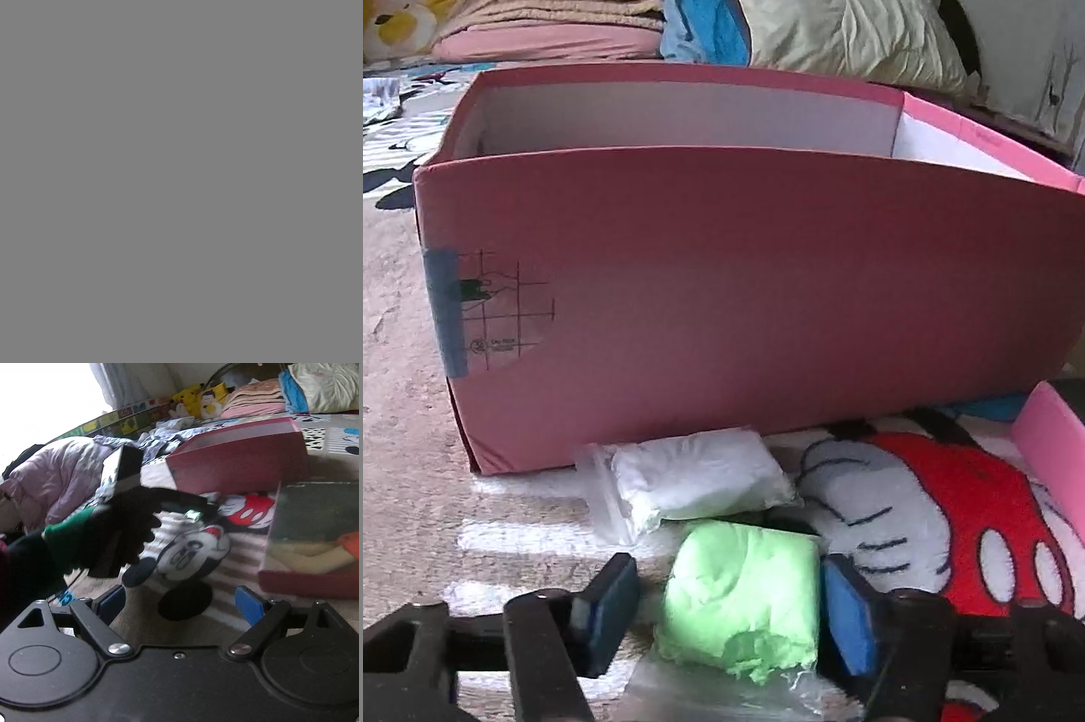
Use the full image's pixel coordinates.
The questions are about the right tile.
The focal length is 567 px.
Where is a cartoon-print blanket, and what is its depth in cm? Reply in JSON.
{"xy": [952, 501], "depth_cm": 18.8}
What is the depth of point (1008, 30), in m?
1.322
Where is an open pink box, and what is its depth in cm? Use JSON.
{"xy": [771, 289], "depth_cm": 16.0}
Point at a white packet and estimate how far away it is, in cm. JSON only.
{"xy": [694, 483], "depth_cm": 16.2}
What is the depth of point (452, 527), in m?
0.159
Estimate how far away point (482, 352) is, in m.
0.145
